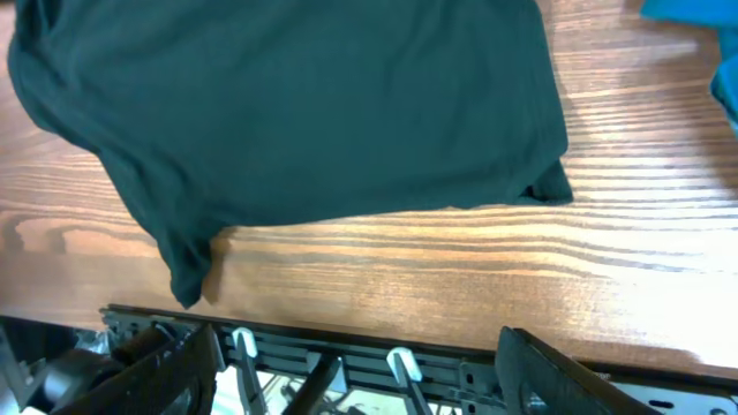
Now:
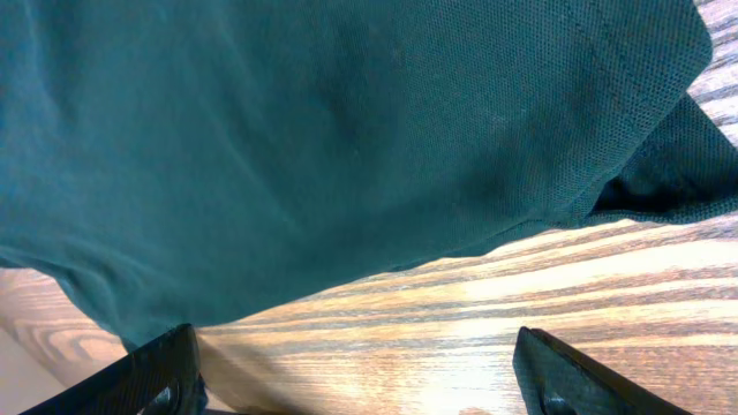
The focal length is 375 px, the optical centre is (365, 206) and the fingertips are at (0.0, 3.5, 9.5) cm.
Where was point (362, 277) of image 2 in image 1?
[396, 211]
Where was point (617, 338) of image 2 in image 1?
[509, 269]
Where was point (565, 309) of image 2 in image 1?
[492, 250]
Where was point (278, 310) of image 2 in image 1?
[317, 228]
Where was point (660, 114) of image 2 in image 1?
[549, 162]
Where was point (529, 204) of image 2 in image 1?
[499, 188]
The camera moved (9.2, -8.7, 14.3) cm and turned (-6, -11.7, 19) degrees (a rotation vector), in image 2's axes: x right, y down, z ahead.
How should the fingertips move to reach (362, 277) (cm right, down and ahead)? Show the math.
Same point in image 1: (396, 211)
Lens distortion: small
Without the rotation = (396, 211) rotated by (6, 11.7, -19) degrees = (468, 148)
Shift in y = 148 - 277 = -129 px
Pixels from centre = 148 - 206 = -58 px
Depth = (focal length * move down - pixels from centre * move ahead) / shift = (375 * (-8.7) - (-58) * 14.3) / (-129) = (-3262.5 - (-829.4)) / (-129) = -2433.1 / (-129) = 18.9 cm
Right of the camera = (x - centre x) * depth / focal length = (362 - 365) * 18.9 / 375 = -0.2 cm
Down from the camera = (y - centre y) * depth / focal length = (277 - 206) * 18.9 / 375 = 3.6 cm
From the fingertips = (right, down, depth) - fingertips = (-0.2, 3.6, 18.9) - (0.0, 3.5, 9.5) = (-0.2, 0.1, 9.4) cm
Is that point where the fingertips would close? no
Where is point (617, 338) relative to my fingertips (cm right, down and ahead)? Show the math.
Same point in image 1: (509, 269)
Lens distortion: small
Without the rotation = (509, 269) rotated by (6, 11.7, -19) degrees = (611, 166)
Shift in y = 166 - 338 = -172 px
Pixels from centre = 166 - 206 = -40 px
Depth = (focal length * move down - pixels from centre * move ahead) / shift = (375 * (-8.7) - (-40) * 14.3) / (-172) = (-3262.5 - (-572)) / (-172) = -2690.5 / (-172) = 15.6 cm
Right of the camera ~ 10.6 cm
Down from the camera ~ 5.6 cm
From the fingertips = (right, down, depth) - fingertips = (10.6, 5.6, 15.6) - (0.0, 3.5, 9.5) = (10.6, 2.1, 6.1) cm
Is that point where the fingertips would close? no
